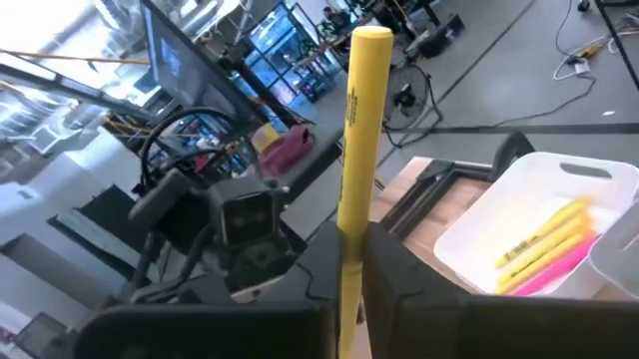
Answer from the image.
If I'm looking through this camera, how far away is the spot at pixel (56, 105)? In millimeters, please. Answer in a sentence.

In camera coordinates, the spot at pixel (56, 105) has a depth of 3970 millimeters.

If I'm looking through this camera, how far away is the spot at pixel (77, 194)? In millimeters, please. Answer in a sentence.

In camera coordinates, the spot at pixel (77, 194) has a depth of 4671 millimeters.

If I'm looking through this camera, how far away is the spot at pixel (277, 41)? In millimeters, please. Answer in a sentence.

In camera coordinates, the spot at pixel (277, 41) has a depth of 4444 millimeters.

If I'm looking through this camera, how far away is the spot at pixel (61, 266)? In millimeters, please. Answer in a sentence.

In camera coordinates, the spot at pixel (61, 266) has a depth of 4647 millimeters.

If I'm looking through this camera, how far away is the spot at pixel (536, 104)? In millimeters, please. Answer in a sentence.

In camera coordinates, the spot at pixel (536, 104) has a depth of 2004 millimeters.

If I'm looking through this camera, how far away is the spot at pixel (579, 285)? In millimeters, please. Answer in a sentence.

In camera coordinates, the spot at pixel (579, 285) has a depth of 323 millimeters.

